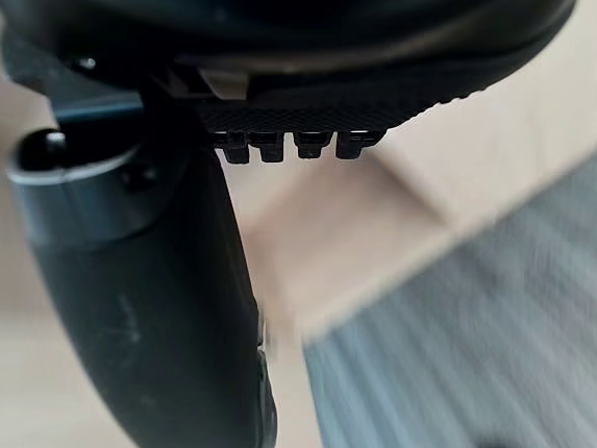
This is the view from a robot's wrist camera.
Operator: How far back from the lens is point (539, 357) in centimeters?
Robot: About 48.2 cm
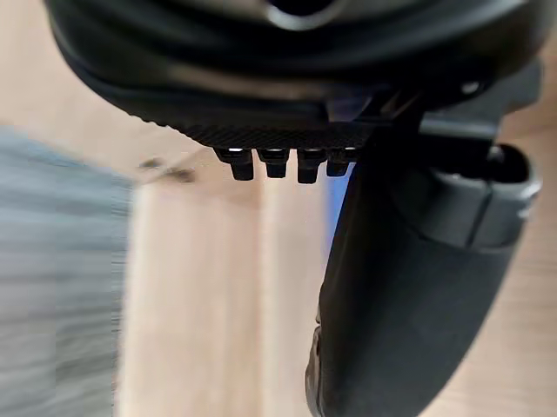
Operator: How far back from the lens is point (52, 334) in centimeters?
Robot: About 50.2 cm
